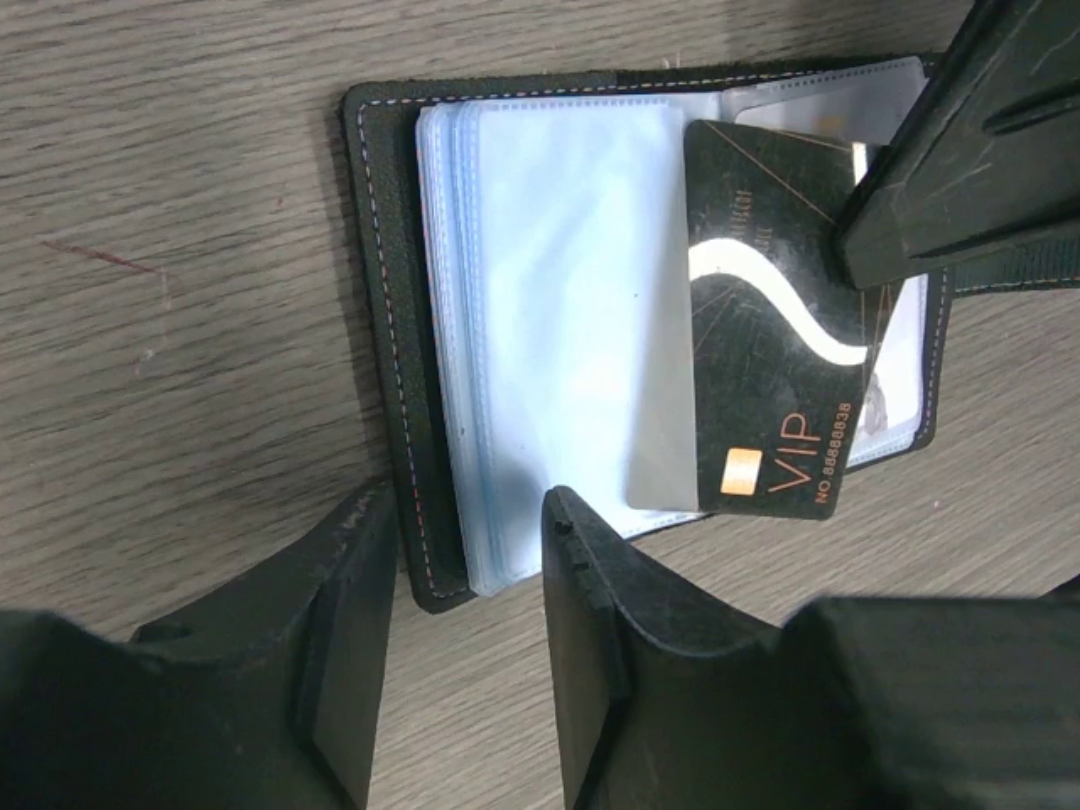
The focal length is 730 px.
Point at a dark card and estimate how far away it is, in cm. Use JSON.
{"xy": [788, 328], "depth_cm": 16.1}
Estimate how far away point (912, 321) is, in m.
0.186
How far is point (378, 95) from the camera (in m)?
0.130
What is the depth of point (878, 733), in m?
0.031
